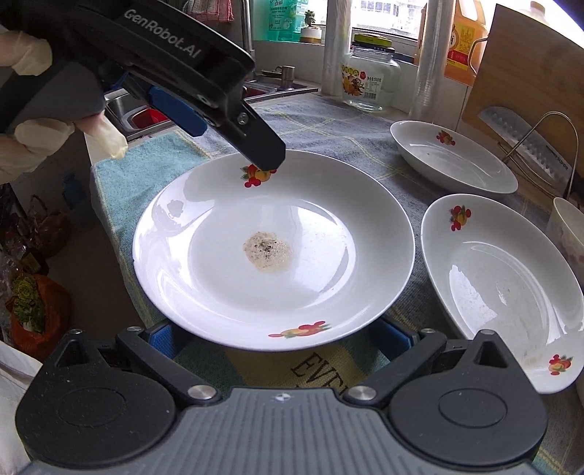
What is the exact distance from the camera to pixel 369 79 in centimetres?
39.7

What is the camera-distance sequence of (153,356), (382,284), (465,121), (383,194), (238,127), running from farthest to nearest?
(465,121)
(383,194)
(382,284)
(238,127)
(153,356)

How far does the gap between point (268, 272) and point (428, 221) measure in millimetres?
117

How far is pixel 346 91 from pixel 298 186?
0.35m

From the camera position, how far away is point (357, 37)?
0.37m

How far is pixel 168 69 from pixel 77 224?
1786mm

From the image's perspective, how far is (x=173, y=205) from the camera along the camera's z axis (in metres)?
0.19

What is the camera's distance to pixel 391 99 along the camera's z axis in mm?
443

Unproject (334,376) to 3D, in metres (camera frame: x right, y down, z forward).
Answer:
(0.027, 0.066, 0.129)

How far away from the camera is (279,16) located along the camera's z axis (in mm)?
584

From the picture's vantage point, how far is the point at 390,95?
43.0cm

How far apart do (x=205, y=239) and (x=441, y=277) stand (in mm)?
167

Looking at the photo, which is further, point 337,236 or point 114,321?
point 114,321

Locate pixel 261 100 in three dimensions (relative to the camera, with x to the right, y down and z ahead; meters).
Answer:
(-0.040, -0.284, 0.460)

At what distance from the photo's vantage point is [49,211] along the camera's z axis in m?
1.30

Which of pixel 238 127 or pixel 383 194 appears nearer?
pixel 238 127

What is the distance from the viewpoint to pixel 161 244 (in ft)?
0.55

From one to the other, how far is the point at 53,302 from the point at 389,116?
135.2 cm

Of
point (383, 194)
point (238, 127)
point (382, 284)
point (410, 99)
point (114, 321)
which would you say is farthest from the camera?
point (114, 321)

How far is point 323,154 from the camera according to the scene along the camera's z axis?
28.0cm

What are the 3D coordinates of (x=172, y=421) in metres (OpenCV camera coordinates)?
(-0.022, 0.035, 0.044)

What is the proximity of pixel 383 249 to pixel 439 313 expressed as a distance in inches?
2.34
